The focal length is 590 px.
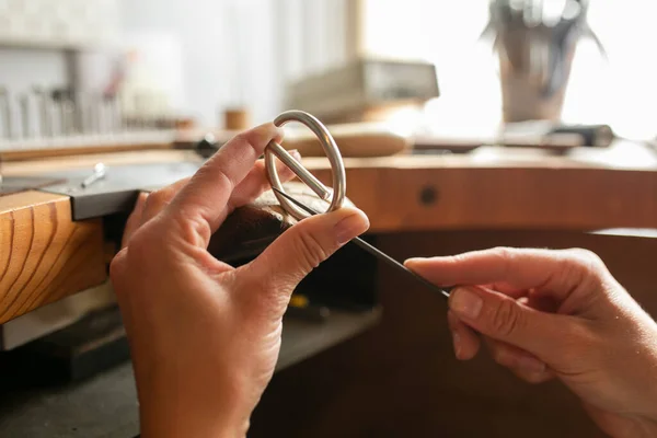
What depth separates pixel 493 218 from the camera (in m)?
0.61

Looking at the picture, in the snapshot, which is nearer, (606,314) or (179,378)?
(179,378)

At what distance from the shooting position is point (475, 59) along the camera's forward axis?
5.24 feet

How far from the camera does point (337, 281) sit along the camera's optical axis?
72 cm

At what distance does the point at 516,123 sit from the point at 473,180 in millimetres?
708

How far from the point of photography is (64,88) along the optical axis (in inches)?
49.1

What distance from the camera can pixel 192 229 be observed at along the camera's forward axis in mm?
310

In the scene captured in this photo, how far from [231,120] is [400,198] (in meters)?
0.58

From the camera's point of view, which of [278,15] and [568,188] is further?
[278,15]

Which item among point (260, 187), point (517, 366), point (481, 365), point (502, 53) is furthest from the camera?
point (502, 53)

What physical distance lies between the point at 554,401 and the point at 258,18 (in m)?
1.47

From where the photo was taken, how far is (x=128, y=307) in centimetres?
32

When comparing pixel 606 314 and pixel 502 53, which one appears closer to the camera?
pixel 606 314

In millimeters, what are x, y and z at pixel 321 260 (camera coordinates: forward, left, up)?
(320, 4, -22)

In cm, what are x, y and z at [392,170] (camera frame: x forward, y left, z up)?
(57, -6, 5)

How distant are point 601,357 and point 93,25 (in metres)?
1.24

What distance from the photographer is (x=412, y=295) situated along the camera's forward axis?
2.86 feet

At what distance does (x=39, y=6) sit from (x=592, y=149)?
3.48ft

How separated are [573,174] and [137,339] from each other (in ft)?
1.54

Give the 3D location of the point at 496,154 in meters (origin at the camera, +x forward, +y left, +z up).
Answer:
(0.73, -0.21, 0.08)

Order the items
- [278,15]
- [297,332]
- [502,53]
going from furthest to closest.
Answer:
[278,15]
[502,53]
[297,332]

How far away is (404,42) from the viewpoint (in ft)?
5.60

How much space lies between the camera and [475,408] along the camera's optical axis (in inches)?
33.3
